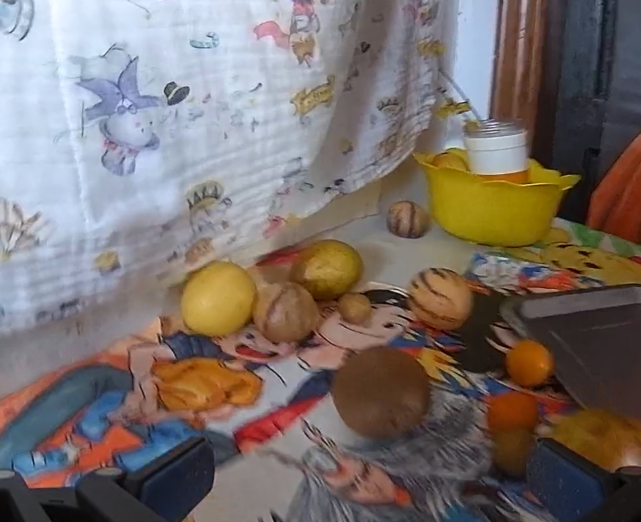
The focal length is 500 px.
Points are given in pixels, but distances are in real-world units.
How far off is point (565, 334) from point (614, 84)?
0.655 metres

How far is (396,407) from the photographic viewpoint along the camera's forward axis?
25.3 cm

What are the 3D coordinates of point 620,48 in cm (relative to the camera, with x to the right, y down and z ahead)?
(54.8, -42.6, 74.2)

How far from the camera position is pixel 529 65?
2.174ft

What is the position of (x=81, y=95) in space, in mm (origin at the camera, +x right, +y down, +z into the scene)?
(-129, -92, 231)

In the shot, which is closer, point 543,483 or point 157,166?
point 543,483

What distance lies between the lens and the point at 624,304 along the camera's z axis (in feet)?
1.415

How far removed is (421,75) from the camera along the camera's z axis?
58.7 cm

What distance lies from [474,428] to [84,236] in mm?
257

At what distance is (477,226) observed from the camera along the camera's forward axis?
582 millimetres

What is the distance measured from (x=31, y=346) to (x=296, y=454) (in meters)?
0.189

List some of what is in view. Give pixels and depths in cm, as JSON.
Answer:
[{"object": "yellow lemon", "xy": [219, 299], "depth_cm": 35.8}, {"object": "printed white sheet", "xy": [135, 61], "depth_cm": 25.0}, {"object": "yellow-green fruit", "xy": [327, 269], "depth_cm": 42.5}, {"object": "brown kiwi", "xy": [382, 391], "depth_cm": 25.6}, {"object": "white-capped jar", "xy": [496, 144], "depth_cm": 55.9}, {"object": "cartoon-print cloth", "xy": [182, 393], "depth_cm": 30.2}]

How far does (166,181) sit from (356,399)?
6.74 inches

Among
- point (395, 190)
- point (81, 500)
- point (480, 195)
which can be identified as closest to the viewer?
point (81, 500)

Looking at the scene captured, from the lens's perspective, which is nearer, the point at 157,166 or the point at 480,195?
the point at 157,166

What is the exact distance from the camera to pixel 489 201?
554mm

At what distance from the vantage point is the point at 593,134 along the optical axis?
82.4cm

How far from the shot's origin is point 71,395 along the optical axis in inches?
10.98
